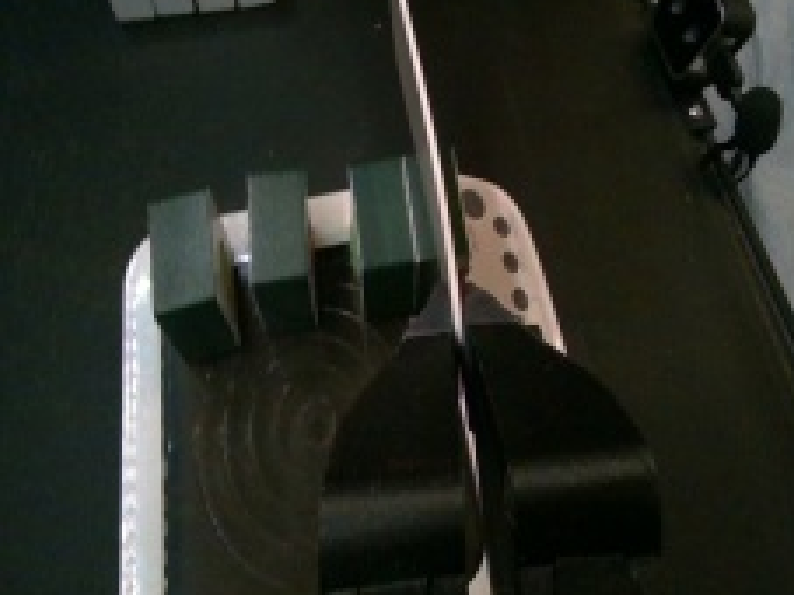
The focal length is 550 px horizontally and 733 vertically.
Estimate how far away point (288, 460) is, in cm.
21.3
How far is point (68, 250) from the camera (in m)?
0.260
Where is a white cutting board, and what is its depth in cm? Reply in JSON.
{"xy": [264, 453], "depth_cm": 21.2}
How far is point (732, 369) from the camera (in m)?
0.281
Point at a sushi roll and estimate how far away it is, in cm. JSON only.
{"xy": [281, 250], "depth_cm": 20.1}
